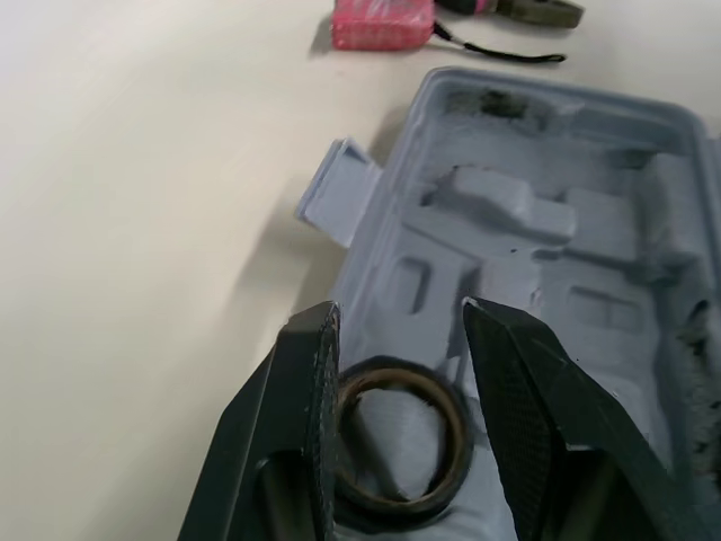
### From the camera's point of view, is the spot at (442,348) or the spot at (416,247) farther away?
spot at (416,247)

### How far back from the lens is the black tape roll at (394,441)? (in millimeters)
108

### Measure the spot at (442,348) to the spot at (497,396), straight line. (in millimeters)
50

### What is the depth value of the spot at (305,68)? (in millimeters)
239

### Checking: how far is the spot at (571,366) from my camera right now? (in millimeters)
69

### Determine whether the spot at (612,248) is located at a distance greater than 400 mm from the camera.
No

